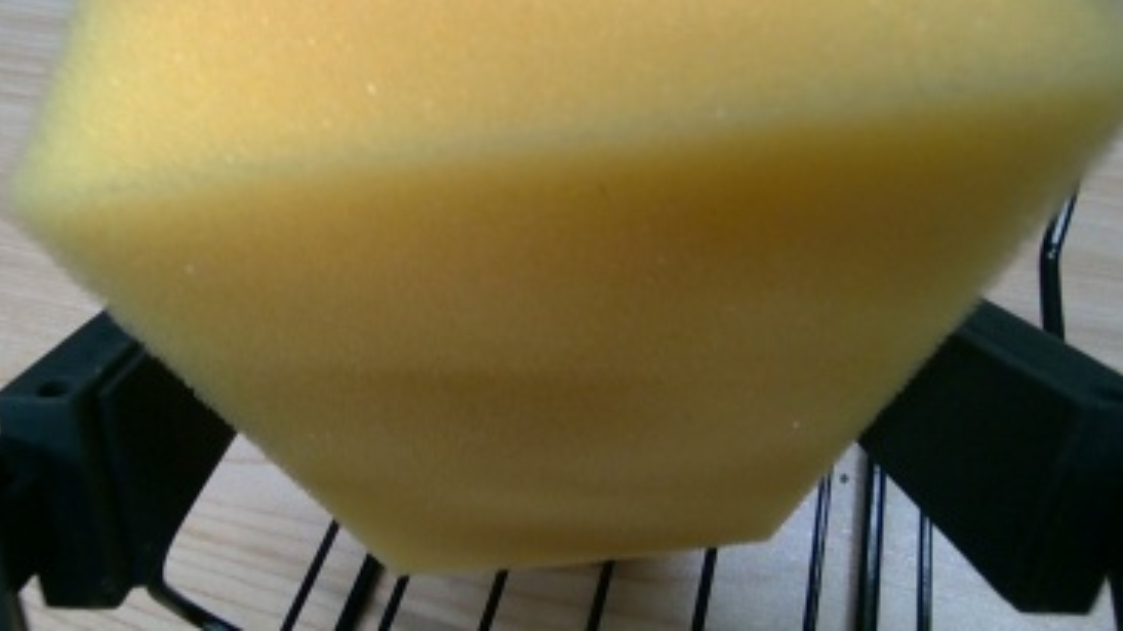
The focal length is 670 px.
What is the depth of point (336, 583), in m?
0.160
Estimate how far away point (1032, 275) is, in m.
0.181
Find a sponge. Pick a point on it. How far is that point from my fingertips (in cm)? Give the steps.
Where the fingertips would meet: pixel (534, 300), depth: about 11.2 cm
Sponge: pixel (543, 183), depth: about 3.5 cm
Forward = object depth - fingertip depth = 3.5 - 11.2 = -7.7 cm
Right of the fingertips: about -0.6 cm
Down from the fingertips: about -1.1 cm
Straight-line distance = sqrt(forward^2 + right^2 + down^2) = sqrt((-7.7)^2 + (-0.6)^2 + (-1.1)^2) = 7.8 cm
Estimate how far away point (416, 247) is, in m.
0.038
